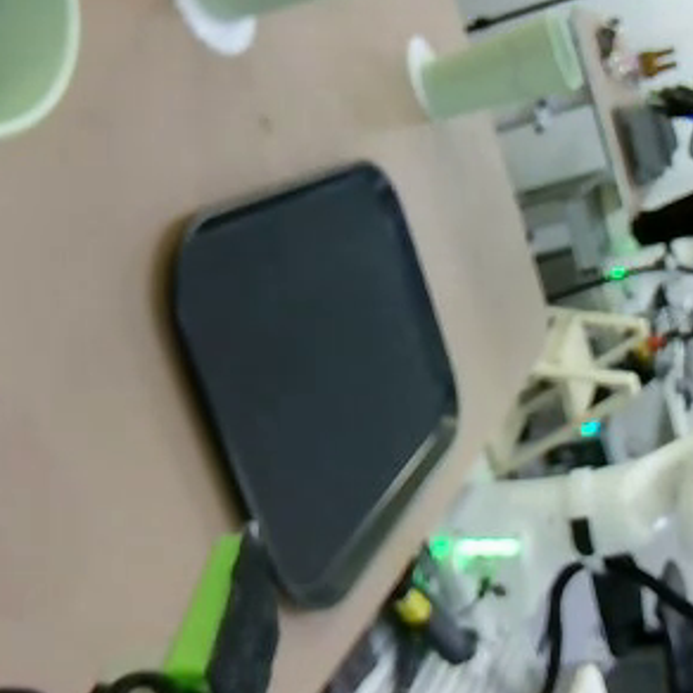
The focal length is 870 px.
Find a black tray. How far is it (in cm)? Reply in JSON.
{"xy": [300, 300], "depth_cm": 60.5}
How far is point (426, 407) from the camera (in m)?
0.749
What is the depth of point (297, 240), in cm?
61.9
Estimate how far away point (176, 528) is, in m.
0.429
